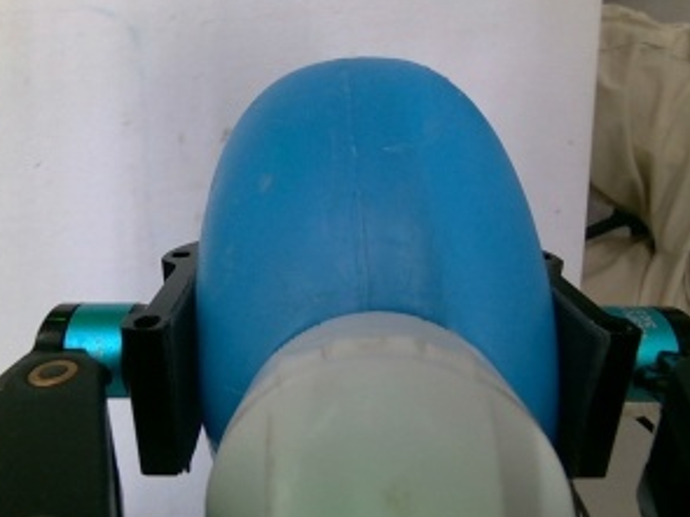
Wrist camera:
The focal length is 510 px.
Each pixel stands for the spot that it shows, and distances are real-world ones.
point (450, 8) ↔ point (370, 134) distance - 0.286 metres
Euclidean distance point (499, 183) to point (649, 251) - 0.499 metres
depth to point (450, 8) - 0.331 metres
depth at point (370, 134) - 0.089 metres
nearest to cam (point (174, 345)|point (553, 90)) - Point (174, 345)
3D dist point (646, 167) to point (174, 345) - 0.489 metres
